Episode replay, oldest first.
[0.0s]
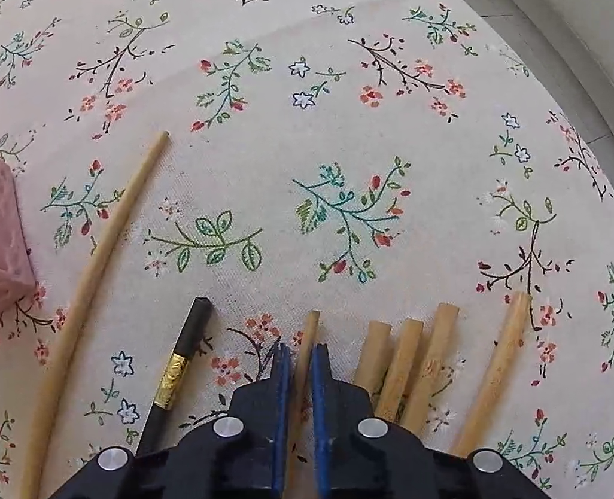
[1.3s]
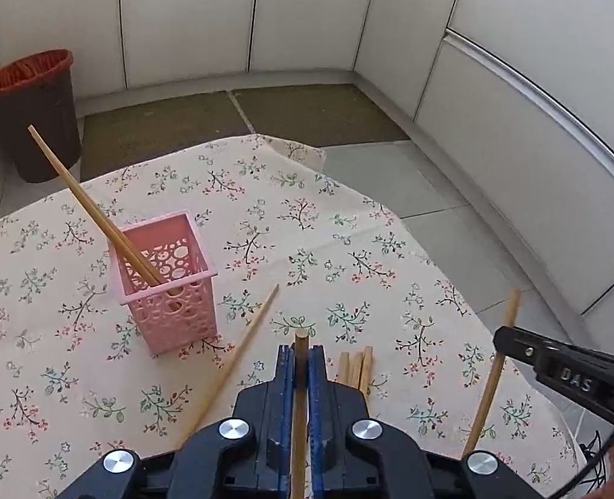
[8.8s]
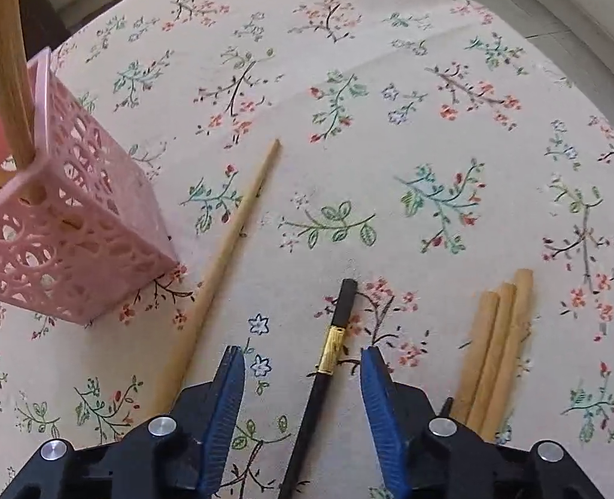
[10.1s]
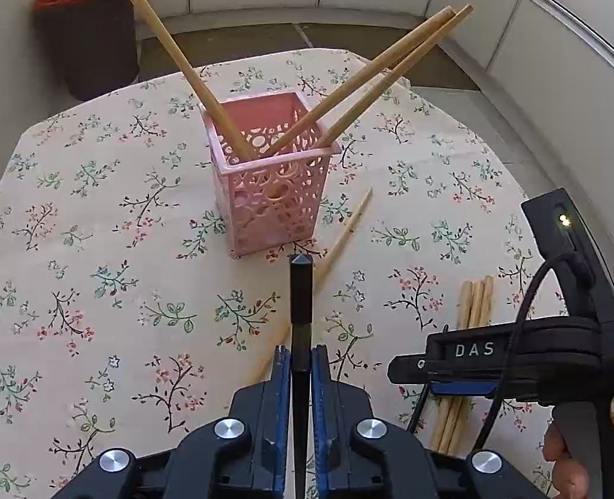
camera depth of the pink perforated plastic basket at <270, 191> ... 24 centimetres
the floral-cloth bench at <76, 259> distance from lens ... 27 centimetres
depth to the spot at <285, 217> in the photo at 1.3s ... 46 centimetres
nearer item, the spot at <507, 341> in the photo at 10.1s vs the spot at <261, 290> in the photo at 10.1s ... The spot at <507, 341> in the photo at 10.1s
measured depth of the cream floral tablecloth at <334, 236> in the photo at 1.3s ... 45 centimetres
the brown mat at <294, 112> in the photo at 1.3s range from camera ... 114 centimetres
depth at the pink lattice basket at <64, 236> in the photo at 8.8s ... 11 centimetres
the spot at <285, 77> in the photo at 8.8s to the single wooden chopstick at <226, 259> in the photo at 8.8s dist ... 12 centimetres
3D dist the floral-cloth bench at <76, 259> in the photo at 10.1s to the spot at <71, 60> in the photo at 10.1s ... 71 centimetres
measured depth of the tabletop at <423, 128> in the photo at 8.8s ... 18 centimetres
